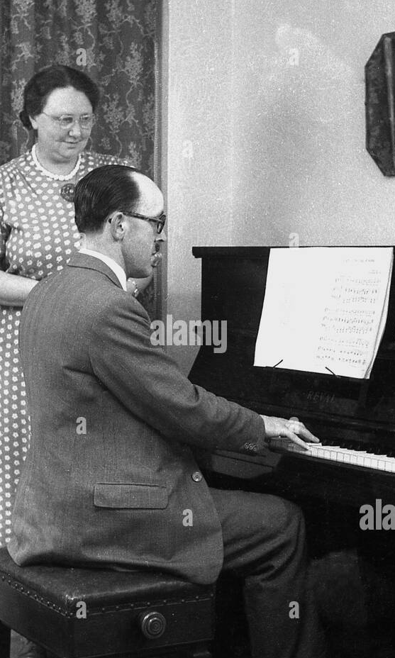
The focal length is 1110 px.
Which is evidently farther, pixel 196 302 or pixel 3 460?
pixel 196 302

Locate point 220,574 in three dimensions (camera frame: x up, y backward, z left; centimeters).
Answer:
(-73, -327, -7)

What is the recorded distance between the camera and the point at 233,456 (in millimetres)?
3207

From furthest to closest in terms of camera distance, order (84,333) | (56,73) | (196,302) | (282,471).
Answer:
(196,302) > (56,73) > (282,471) > (84,333)

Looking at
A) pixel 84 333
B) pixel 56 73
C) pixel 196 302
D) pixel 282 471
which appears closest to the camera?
pixel 84 333

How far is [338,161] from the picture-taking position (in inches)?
151

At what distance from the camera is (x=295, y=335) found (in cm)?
320

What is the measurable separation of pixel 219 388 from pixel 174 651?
1.12 m

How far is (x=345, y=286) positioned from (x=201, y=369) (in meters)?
0.72

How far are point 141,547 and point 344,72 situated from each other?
1965mm

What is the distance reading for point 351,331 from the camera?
3.00 m

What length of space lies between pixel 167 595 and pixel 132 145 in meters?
2.07

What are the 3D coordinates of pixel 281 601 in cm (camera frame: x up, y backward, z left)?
(-69, -281, -21)

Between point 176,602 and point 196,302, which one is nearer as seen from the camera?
point 176,602

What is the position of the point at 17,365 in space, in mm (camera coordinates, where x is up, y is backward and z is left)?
(-115, -3488, 565)

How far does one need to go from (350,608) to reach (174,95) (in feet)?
6.79

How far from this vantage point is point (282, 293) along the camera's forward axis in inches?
130

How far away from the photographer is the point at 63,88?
350cm

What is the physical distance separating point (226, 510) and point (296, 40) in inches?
75.9

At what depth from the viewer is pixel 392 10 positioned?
3.59m

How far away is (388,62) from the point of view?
11.7 feet

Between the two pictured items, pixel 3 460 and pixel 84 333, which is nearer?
pixel 84 333

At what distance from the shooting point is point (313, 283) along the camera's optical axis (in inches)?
125
